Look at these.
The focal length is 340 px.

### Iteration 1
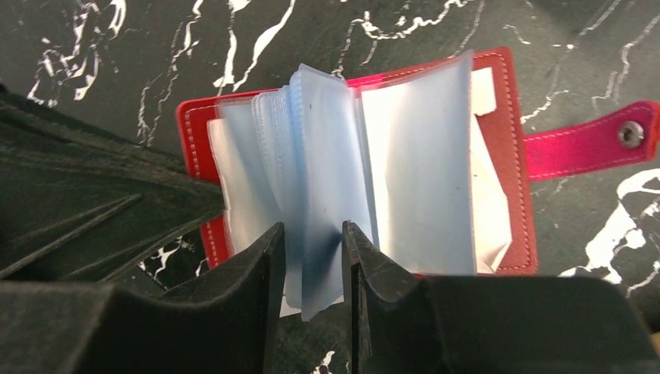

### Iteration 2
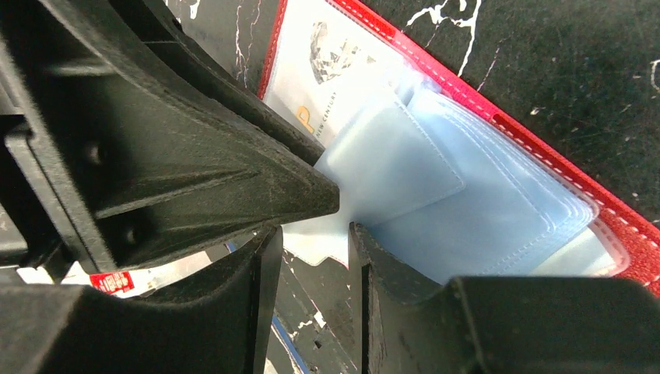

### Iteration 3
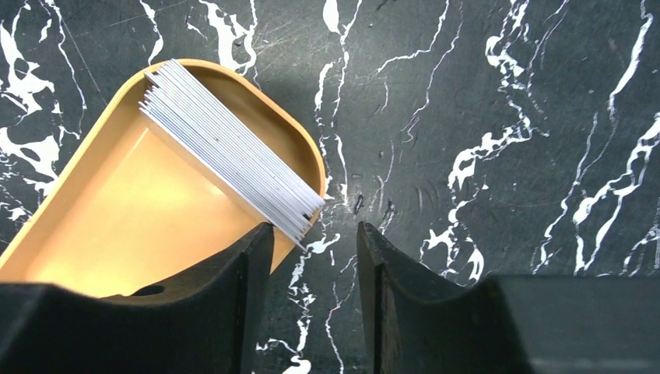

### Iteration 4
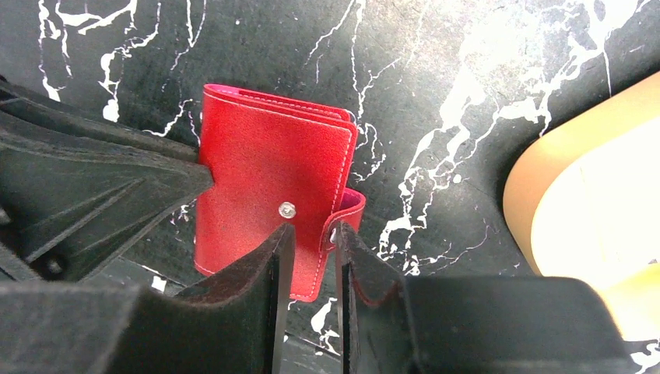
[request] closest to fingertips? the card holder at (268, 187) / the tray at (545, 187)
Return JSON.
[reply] {"result": "card holder"}
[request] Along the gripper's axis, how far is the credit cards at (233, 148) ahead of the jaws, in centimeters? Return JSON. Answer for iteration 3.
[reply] {"result_cm": 2.2}
